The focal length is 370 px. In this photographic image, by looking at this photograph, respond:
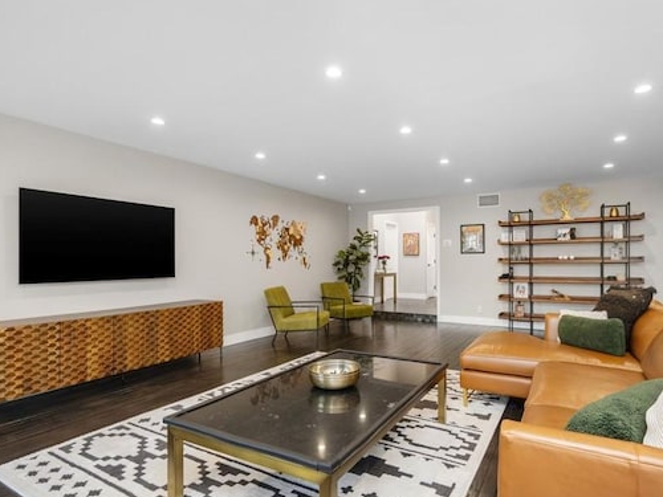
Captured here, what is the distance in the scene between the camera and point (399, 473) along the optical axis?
199 centimetres

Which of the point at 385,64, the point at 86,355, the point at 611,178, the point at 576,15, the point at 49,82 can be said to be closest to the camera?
the point at 576,15

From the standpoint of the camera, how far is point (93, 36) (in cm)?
229

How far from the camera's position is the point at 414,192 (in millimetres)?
6848

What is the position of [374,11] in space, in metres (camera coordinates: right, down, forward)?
(0.24, -1.24, 1.93)

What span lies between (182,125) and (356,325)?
457cm

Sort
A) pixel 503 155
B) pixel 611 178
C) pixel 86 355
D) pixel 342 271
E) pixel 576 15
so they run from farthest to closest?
pixel 342 271 → pixel 611 178 → pixel 503 155 → pixel 86 355 → pixel 576 15

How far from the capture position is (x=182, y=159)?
4.92 metres

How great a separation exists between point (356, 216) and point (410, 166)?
10.8ft

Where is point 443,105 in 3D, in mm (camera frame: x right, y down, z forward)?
(953, -1197, 3024)

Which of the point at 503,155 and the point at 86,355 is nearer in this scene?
the point at 86,355

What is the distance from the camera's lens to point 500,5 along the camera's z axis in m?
1.83

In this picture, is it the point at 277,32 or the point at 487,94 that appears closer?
the point at 277,32

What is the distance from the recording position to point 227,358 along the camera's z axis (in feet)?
15.4

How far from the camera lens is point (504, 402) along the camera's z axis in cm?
294

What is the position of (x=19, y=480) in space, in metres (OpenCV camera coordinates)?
(-1.70, 1.28, 2.16)

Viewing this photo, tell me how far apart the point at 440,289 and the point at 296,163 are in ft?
12.8

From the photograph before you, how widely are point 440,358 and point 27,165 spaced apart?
468cm

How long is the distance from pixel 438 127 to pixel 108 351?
12.4ft

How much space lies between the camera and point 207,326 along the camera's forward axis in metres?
4.60

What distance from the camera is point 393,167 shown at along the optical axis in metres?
5.04

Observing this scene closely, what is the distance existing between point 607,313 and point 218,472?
3218mm

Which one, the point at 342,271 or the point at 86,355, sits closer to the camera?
the point at 86,355
